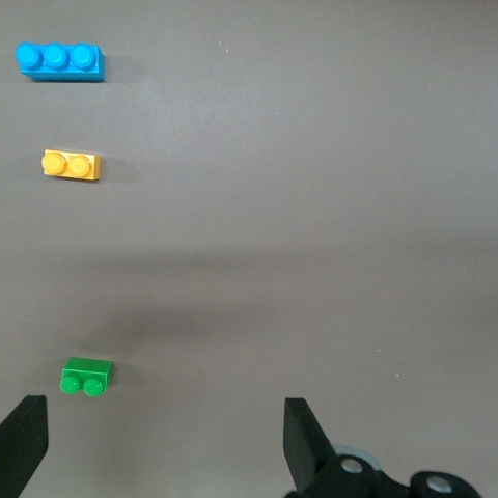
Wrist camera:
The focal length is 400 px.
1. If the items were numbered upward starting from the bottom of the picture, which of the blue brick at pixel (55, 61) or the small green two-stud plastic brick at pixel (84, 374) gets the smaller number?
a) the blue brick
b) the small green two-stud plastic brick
b
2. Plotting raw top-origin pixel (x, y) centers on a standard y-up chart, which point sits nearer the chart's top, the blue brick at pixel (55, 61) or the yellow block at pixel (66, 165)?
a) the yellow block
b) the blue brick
a
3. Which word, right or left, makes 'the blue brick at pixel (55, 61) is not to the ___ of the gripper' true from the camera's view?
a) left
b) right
b
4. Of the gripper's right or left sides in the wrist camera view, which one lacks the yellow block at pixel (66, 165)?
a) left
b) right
b
